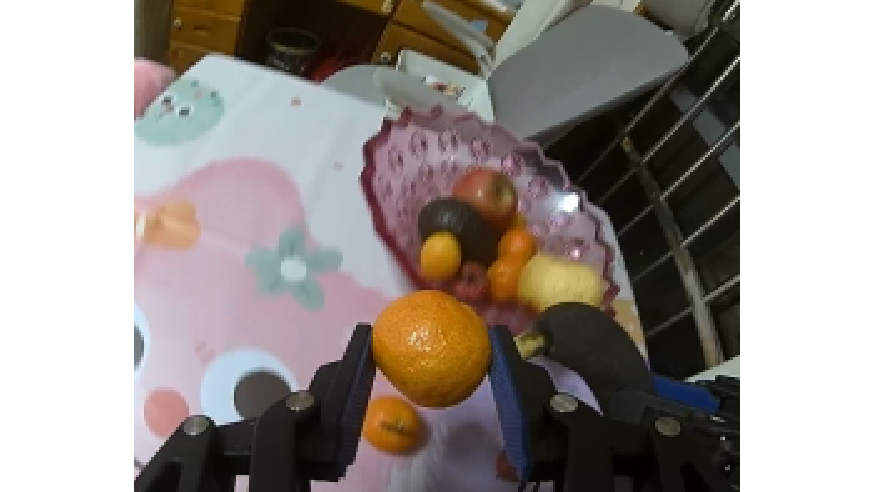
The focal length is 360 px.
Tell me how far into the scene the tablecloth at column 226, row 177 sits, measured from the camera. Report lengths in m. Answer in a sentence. The tablecloth at column 226, row 177 has a depth from the camera of 0.277 m.
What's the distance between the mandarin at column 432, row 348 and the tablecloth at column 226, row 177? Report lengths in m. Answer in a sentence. Measured point to point, the mandarin at column 432, row 348 and the tablecloth at column 226, row 177 are 0.274 m apart.
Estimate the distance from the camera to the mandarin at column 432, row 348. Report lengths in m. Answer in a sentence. Relative to the camera, the mandarin at column 432, row 348 sits at a depth of 0.099 m.
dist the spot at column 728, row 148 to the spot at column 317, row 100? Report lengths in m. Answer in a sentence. The spot at column 317, row 100 lies at a distance from the spot at column 728, row 148 of about 0.679 m.
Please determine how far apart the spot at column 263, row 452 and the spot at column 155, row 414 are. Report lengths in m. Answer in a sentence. The straight-line distance between the spot at column 263, row 452 and the spot at column 155, row 414 is 0.189 m.
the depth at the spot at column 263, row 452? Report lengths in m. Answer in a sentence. From the lens, the spot at column 263, row 452 is about 0.054 m away.
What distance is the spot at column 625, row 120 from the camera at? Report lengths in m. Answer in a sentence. The distance from the camera to the spot at column 625, row 120 is 0.745 m.
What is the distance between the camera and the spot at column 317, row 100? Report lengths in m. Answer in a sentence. The distance between the lens and the spot at column 317, row 100 is 0.391 m.
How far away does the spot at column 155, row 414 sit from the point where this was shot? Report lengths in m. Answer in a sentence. The depth of the spot at column 155, row 414 is 0.155 m.
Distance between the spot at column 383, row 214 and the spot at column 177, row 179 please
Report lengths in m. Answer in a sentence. The straight-line distance between the spot at column 383, row 214 and the spot at column 177, row 179 is 0.194 m.
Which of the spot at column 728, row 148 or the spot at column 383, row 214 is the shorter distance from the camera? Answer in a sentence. Of the spot at column 728, row 148 and the spot at column 383, row 214, the shallower in depth is the spot at column 383, row 214.
